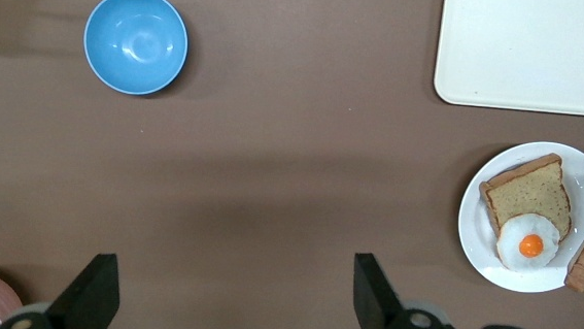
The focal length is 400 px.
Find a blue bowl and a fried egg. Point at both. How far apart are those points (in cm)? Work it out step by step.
Blue bowl: at (135, 42), depth ≈ 56.4 cm
Fried egg: at (530, 242), depth ≈ 55.7 cm
Difference across the image ≈ 62.5 cm
Depth difference = 56.4 − 55.7 = 0.7 cm
Distance = √(difference across the image² + depth difference²) = √(62.5² + 0.7²) = 62.5 cm
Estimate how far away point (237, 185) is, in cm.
59.1
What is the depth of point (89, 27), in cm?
52.3
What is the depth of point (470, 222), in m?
0.568
